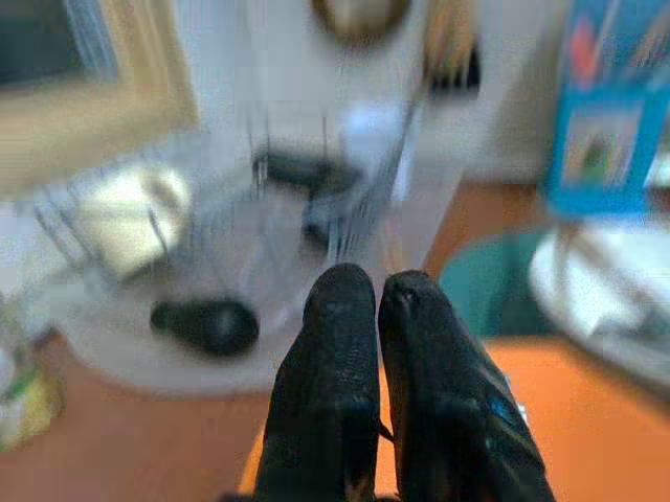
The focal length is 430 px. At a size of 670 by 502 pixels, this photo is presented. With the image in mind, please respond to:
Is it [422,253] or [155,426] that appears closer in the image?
[155,426]

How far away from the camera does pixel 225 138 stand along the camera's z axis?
604 millimetres

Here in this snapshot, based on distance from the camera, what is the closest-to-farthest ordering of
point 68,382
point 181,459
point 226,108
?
point 181,459 < point 68,382 < point 226,108

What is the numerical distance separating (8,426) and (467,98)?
609 millimetres

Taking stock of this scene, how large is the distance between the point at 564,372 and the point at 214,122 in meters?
0.53

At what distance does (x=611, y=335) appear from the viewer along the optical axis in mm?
231

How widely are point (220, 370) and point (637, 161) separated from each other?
463 mm

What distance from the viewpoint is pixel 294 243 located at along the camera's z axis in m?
0.41

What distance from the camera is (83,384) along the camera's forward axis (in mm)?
317

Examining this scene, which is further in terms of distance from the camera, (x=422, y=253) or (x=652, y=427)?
(x=422, y=253)

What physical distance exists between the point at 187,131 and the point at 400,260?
0.34 m

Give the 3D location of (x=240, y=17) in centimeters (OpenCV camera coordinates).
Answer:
(-14.6, -35.1, 62.7)

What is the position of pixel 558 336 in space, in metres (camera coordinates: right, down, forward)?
(0.118, 0.045, 0.226)

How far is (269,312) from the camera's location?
12.94 inches

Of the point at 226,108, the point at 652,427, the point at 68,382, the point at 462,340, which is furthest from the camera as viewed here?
the point at 226,108

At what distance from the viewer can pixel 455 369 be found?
6.2 centimetres

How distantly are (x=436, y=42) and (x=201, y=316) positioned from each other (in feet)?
1.46

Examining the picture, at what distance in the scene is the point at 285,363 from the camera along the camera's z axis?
71 mm

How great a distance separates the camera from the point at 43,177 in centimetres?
39.3

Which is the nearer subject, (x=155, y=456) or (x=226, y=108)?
(x=155, y=456)

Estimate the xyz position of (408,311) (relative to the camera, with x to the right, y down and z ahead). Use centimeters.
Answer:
(1.3, 1.1, 7.7)

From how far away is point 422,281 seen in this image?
0.08 m

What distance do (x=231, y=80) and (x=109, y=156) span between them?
0.25 metres
